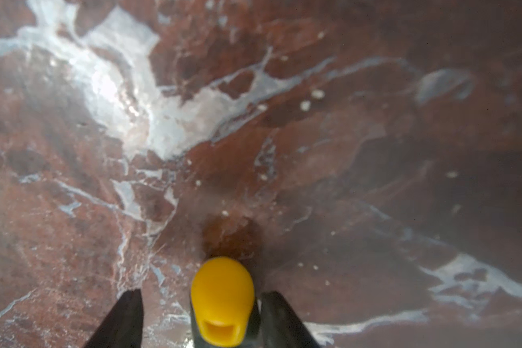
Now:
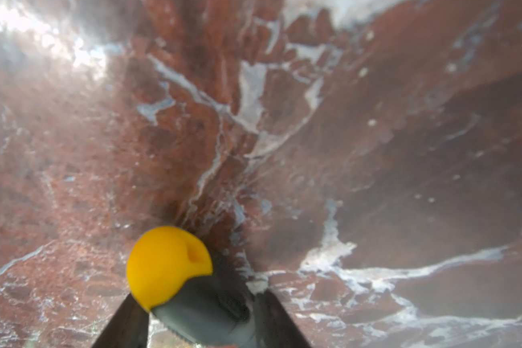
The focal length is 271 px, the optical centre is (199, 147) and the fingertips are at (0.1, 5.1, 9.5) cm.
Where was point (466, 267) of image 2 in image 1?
[395, 326]
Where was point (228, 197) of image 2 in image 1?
[144, 261]
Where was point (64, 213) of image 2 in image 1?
[37, 270]
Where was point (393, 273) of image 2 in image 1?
[323, 328]
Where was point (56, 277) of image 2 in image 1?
[46, 314]
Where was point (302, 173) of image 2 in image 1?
[191, 246]
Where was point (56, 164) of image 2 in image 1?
[22, 240]
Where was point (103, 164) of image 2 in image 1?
[51, 240]
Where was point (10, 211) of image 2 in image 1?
[4, 268]
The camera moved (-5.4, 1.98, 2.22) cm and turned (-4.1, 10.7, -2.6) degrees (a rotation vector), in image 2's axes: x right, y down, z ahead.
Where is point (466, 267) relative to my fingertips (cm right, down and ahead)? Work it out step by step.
Same point in image 1: (395, 326)
Lens distortion: small
With the camera's turn undone = (395, 326) rotated by (4.1, -10.7, 2.6) degrees = (314, 290)
Parallax in x = 314 - 466 = -152 px
Pixels from centre = 314 - 199 = 115 px
Depth = (focal length * move right - pixels from centre * move ahead) / parallax = (271 * (-5.4) - 115 * 2.22) / (-152) = (-1463.4 - 255.3) / (-152) = -1718.7 / (-152) = 11.3 cm
Right of the camera ≈ 11.2 cm
Down from the camera ≈ 4.7 cm
Offset = (right, down, depth) - fingertips = (11.2, 4.7, 11.3) - (0.1, 5.1, 9.5) = (11.1, -0.4, 1.8) cm
Between the fingers? no
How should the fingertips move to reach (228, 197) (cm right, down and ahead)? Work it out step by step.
Same point in image 1: (144, 261)
Lens distortion: small
With the camera's turn undone = (144, 261) rotated by (4.1, -10.7, 2.6) degrees = (86, 241)
Parallax in x = 86 - 228 = -142 px
Pixels from centre = 86 - 199 = -113 px
Depth = (focal length * move right - pixels from centre * move ahead) / parallax = (271 * (-5.4) - (-113) * 2.22) / (-142) = (-1463.4 - (-250.86)) / (-142) = -1212.54 / (-142) = 8.5 cm
Right of the camera = (x - centre x) * depth / focal length = (228 - 199) * 8.5 / 271 = 0.9 cm
Down from the camera = (y - centre y) * depth / focal length = (197 - 147) * 8.5 / 271 = 1.6 cm
Offset = (right, down, depth) - fingertips = (0.9, 1.6, 8.5) - (0.1, 5.1, 9.5) = (0.8, -3.5, -1.0) cm
Between the fingers? no
